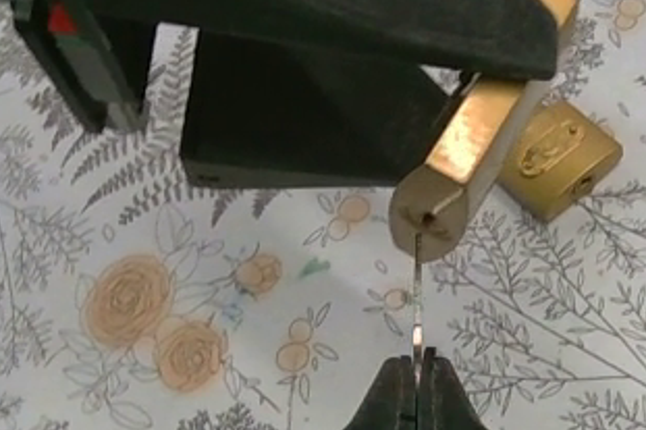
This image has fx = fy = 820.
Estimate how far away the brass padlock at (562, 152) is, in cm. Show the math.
Physical size ≈ 3.8 cm
Endpoints: (517, 198), (593, 122)
Size in the image = √((593 - 517)² + (198 - 122)²) = 107 px
Depth = focal length · physical size / size in the image = 820 · 3.8 / 107 = 29.1 cm
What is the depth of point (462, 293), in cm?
28.3
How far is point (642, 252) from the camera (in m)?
0.270
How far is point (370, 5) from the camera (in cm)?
13.7
